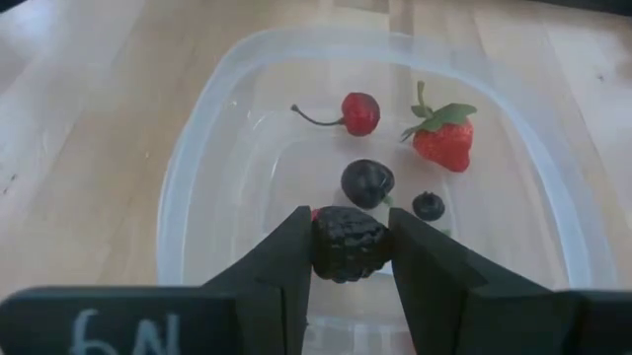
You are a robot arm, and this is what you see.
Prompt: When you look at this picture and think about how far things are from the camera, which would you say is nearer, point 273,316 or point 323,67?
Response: point 273,316

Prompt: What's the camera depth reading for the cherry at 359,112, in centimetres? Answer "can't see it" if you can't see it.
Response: 18.6 centimetres

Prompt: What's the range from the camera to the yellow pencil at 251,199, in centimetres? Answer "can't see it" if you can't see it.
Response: can't see it

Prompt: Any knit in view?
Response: no

